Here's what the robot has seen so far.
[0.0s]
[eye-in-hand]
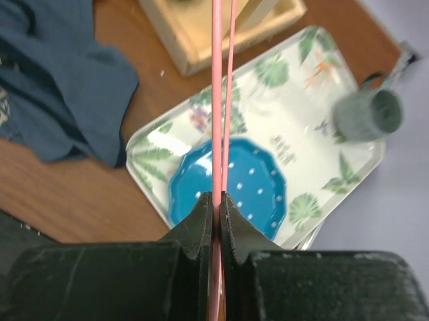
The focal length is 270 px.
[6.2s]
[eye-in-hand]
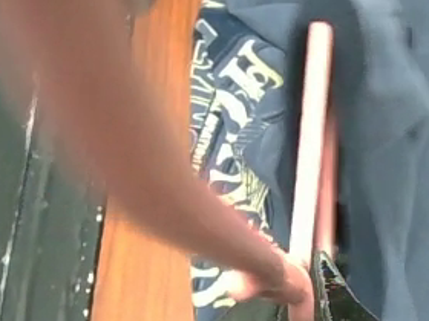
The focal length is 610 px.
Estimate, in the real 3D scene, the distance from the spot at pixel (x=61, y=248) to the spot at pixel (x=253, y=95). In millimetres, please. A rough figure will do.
approx. 169 millimeters
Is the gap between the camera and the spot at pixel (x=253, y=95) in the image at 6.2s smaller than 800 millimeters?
yes
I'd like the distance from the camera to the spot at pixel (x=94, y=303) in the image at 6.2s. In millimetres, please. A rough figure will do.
approx. 419 millimeters
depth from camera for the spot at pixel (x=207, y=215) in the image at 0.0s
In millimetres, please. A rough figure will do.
approx. 104 millimeters
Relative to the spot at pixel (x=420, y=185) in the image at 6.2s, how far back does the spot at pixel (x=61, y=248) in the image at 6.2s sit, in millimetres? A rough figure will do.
approx. 60 millimeters
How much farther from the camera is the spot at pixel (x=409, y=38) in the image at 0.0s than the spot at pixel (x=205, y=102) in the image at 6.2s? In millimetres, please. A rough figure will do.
190 millimeters
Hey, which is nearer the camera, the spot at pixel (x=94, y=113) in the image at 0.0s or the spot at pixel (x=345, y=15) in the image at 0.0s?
the spot at pixel (x=94, y=113) in the image at 0.0s
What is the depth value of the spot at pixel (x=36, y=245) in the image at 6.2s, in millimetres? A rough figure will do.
approx. 436 millimeters
